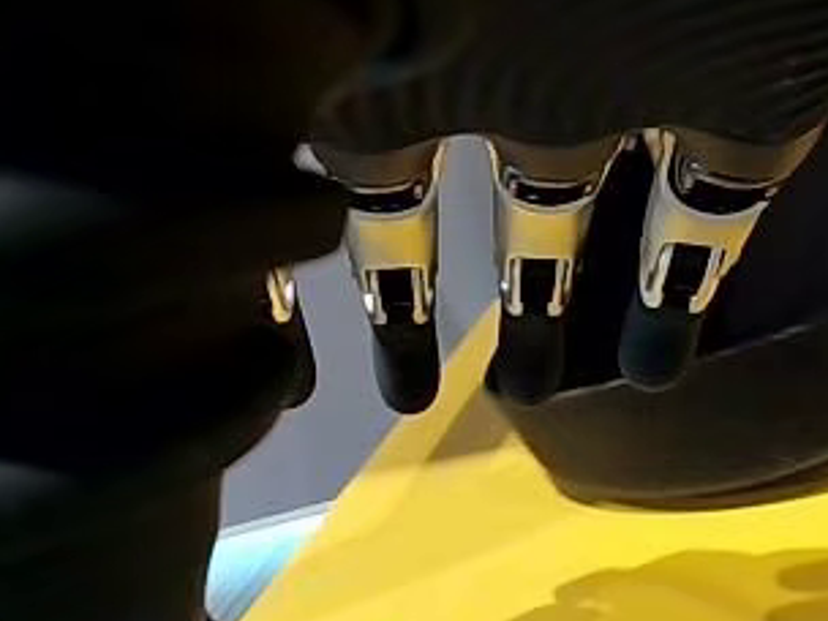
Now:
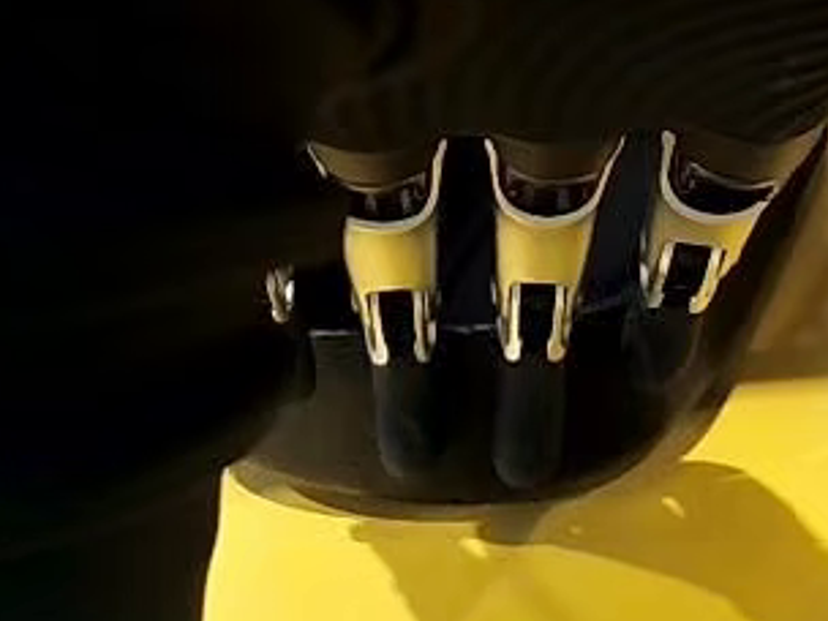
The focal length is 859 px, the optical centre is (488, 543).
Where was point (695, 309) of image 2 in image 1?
on the gripper
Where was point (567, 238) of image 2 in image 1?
moved
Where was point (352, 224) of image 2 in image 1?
on the gripper
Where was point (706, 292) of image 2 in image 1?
on the gripper
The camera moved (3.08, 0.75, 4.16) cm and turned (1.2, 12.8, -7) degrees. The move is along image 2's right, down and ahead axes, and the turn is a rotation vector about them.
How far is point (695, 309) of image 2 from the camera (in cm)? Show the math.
In image 1: it moves with the camera, so can't triangulate
Depth by eye: about 15.3 cm
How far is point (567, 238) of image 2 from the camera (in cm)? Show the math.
In image 1: it moved, so can't triangulate
Depth by eye: about 13.5 cm
